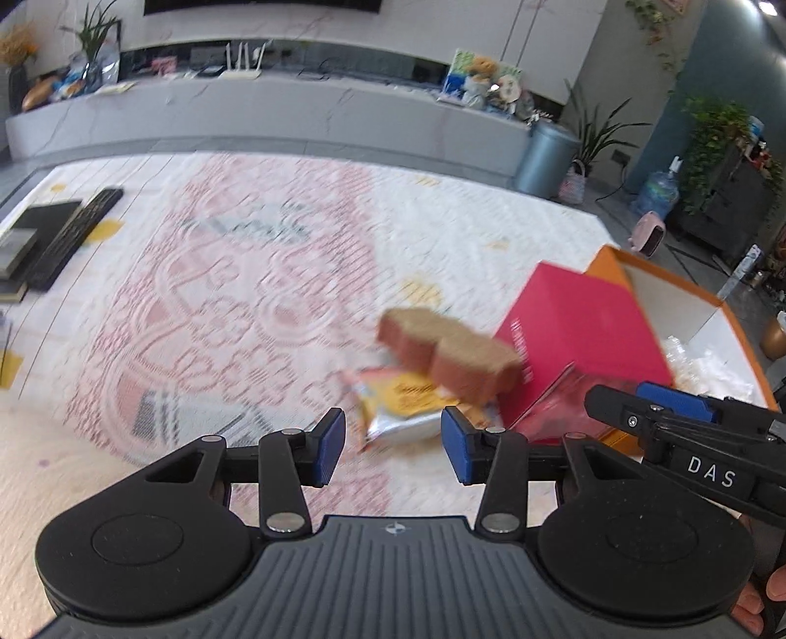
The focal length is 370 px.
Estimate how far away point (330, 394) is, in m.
0.303
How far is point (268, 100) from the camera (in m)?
1.379
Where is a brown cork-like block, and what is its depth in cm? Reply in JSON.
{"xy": [447, 352], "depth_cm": 27.1}
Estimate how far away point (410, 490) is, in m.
0.262
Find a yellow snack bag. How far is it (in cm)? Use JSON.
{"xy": [403, 405], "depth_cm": 27.0}
